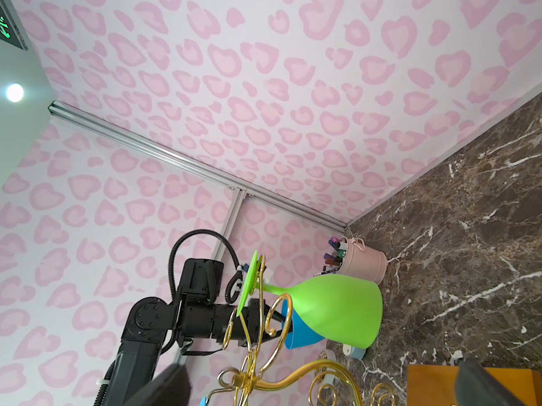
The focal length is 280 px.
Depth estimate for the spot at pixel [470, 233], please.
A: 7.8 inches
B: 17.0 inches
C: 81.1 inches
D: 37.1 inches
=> B
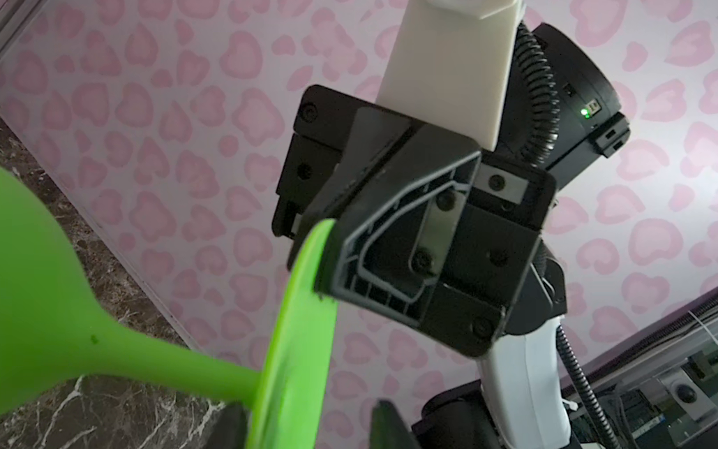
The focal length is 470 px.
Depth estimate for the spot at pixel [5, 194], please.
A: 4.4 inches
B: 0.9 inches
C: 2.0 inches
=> A
